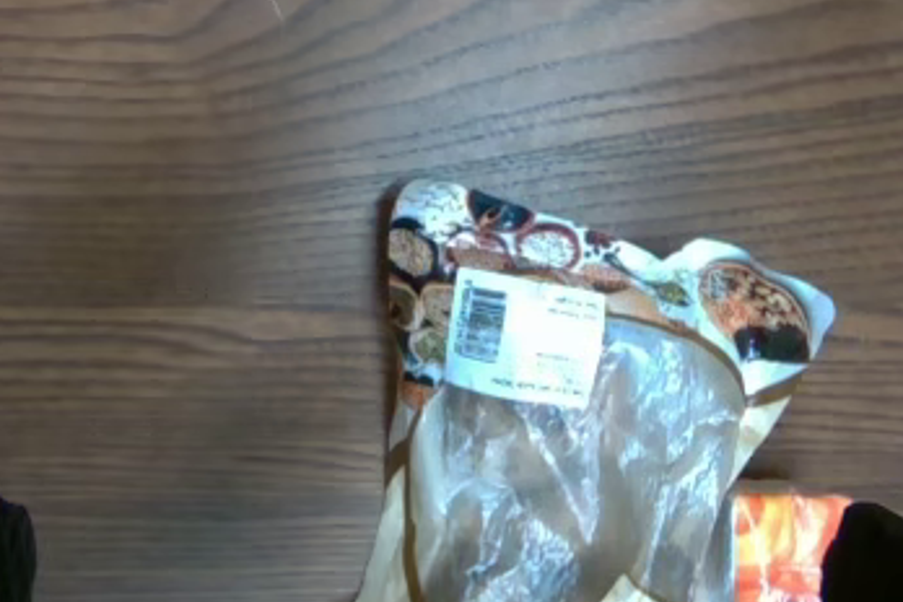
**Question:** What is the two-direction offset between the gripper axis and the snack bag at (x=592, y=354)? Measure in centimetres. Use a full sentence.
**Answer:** The sideways and vertical offset from the gripper's axis to the snack bag at (x=592, y=354) is 6 cm to the right and 8 cm down.

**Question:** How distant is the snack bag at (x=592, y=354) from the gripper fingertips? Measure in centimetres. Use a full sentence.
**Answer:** The distance from the fingertips to the snack bag at (x=592, y=354) is 18 cm.

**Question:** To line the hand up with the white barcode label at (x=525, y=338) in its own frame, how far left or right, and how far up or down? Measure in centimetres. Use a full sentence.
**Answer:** The alignment correction needed for the white barcode label at (x=525, y=338) in the gripper's frame is 3 cm to the right and 7 cm down.

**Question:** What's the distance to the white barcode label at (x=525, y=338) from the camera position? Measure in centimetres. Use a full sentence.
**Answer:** The distance from the camera to the white barcode label at (x=525, y=338) comes out to 27 cm.

